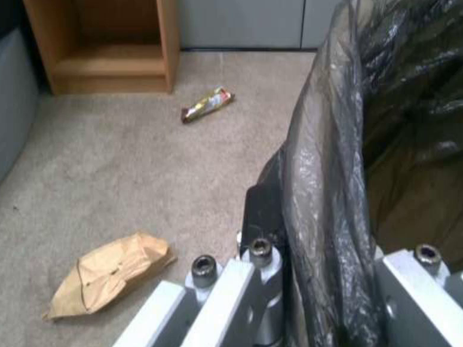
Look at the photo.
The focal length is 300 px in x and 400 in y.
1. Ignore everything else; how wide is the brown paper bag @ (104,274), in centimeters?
~9 centimeters
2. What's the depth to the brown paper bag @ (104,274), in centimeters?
~50 centimeters
